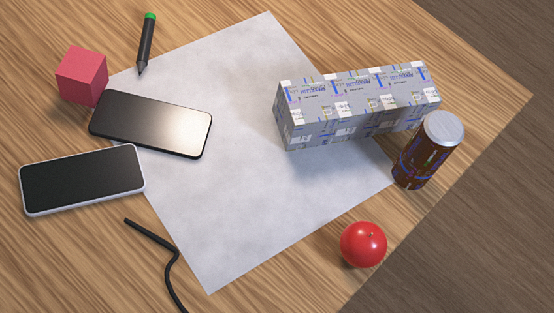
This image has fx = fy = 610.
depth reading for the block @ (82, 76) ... 78.9 cm.
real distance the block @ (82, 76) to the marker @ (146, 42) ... 12.9 cm.
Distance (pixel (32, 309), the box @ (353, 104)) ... 47.3 cm.
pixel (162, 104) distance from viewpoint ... 84.7 cm.
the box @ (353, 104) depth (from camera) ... 81.9 cm.
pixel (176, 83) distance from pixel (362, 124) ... 27.4 cm.
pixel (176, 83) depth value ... 87.7 cm.
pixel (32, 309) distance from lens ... 69.7 cm.
